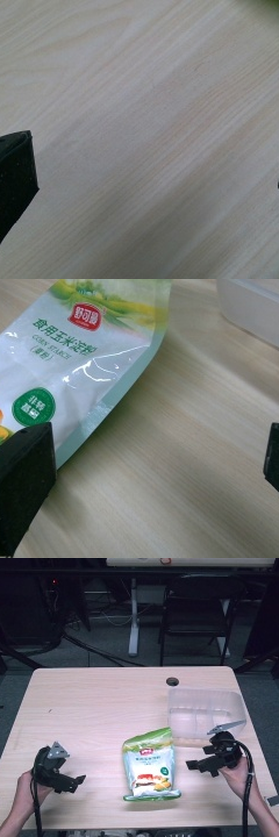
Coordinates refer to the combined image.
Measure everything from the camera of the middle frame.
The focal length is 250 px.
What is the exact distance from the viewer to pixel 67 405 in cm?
15.6

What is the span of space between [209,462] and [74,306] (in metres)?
0.159

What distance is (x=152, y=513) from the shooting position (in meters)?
0.161

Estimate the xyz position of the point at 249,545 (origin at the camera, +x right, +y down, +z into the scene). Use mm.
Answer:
(61, 71, 140)

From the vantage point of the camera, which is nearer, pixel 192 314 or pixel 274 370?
pixel 274 370

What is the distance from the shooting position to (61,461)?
0.517ft

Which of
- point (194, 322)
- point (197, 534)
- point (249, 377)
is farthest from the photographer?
point (194, 322)

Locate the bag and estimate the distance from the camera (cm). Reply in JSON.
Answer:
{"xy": [61, 366], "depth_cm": 17.0}

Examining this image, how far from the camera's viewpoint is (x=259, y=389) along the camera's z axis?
166 millimetres

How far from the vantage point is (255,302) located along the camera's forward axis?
0.468 feet

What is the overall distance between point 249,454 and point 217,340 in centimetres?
8.7

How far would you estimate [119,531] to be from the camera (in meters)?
0.163

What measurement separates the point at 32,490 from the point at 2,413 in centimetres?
10.0

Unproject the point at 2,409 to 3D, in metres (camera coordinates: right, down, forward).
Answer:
(-0.086, -0.005, 0.158)

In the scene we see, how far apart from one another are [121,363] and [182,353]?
0.181 feet

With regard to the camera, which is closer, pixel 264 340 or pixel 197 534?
pixel 197 534

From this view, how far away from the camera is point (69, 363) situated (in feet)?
0.559

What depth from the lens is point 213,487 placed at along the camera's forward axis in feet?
0.509
